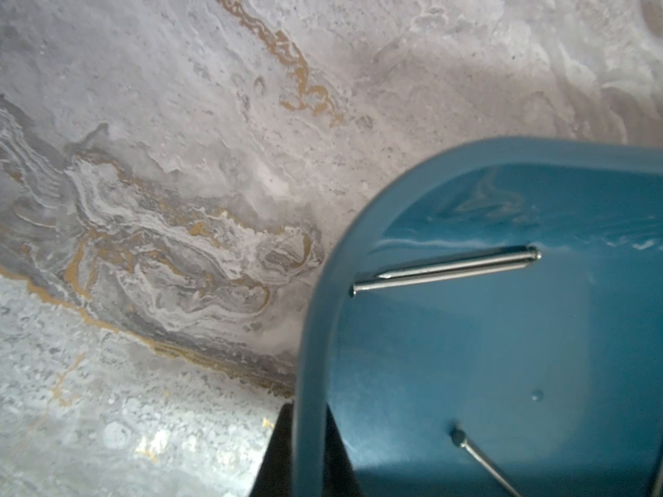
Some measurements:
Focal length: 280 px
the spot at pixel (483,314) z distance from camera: 129 mm
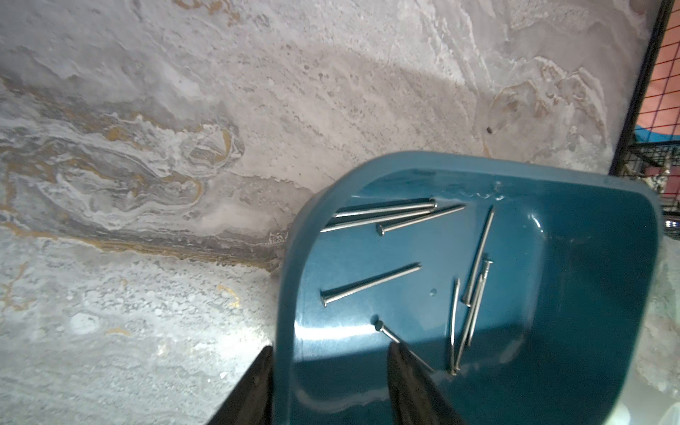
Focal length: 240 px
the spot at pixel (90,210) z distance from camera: 105 mm
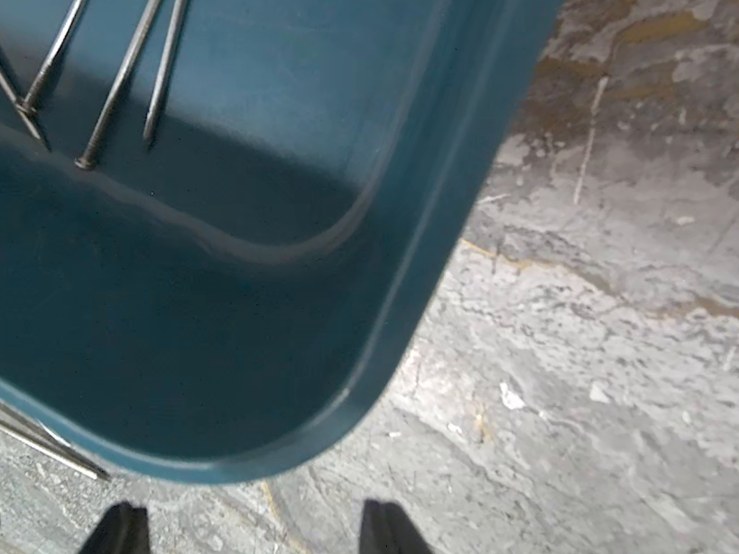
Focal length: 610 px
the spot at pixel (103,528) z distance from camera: 87 mm
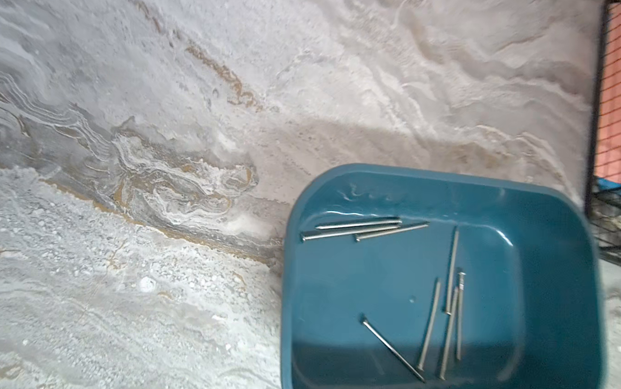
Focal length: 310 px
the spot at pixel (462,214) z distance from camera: 261 mm
